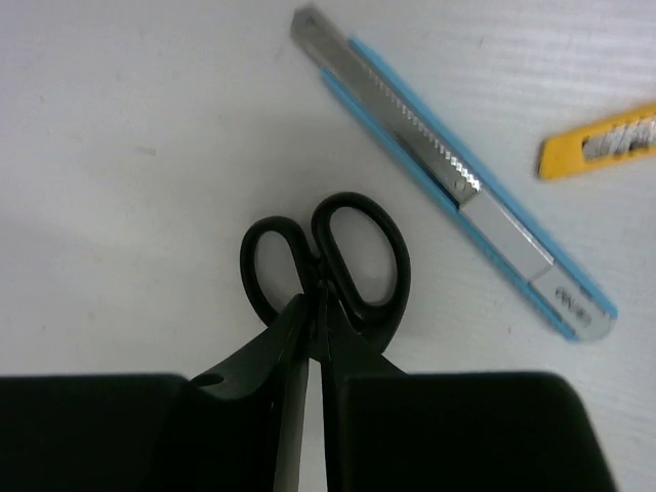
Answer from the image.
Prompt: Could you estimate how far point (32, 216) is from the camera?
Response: 7.3 in

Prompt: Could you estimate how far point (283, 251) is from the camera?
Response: 6.2 in

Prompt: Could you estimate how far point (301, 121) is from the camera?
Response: 5.6 in

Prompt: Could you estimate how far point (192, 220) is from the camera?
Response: 6.5 in

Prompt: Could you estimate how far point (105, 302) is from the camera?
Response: 7.4 in

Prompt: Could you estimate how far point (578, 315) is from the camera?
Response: 5.1 in

